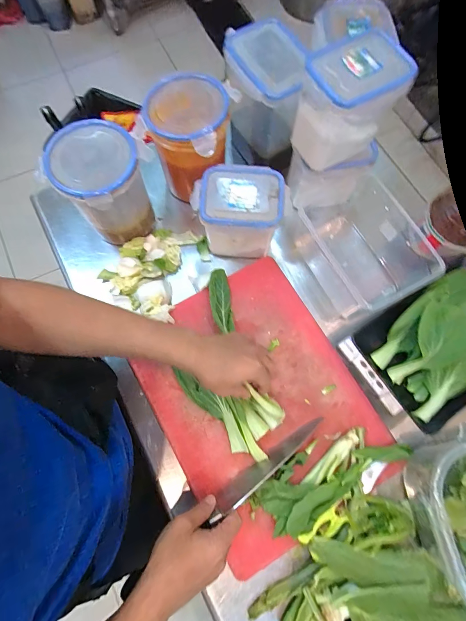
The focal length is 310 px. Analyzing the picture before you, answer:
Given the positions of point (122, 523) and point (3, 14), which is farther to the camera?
point (3, 14)

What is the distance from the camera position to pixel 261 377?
0.418 meters

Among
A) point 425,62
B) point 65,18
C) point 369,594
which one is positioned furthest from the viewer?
point 65,18

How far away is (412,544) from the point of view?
451 millimetres

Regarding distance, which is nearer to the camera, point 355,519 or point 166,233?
point 355,519

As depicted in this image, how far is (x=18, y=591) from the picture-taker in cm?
22.2

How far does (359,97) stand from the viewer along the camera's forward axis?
37.0cm

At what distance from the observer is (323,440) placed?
47.3 cm

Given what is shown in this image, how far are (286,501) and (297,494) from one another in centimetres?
1.8

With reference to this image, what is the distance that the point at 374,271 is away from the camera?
0.620 m

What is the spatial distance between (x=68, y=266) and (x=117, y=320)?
29.4 cm

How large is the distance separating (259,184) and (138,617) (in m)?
0.533

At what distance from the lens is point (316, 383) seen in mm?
495

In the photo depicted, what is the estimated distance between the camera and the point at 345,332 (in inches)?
20.79

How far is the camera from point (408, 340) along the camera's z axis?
18.11 inches

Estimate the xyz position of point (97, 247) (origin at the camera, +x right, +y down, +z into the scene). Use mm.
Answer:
(-259, -121, 593)

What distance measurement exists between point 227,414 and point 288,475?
12.4 cm

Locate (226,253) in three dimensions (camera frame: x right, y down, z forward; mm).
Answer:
(-12, -106, 574)

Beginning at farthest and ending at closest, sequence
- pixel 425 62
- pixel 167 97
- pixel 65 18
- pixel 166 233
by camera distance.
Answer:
pixel 65 18 → pixel 425 62 → pixel 166 233 → pixel 167 97

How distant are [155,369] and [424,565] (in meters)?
0.450

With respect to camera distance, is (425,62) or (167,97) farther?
(425,62)

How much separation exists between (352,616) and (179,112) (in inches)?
28.26

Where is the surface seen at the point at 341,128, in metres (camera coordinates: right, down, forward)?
(0.141, -0.237, 0.404)
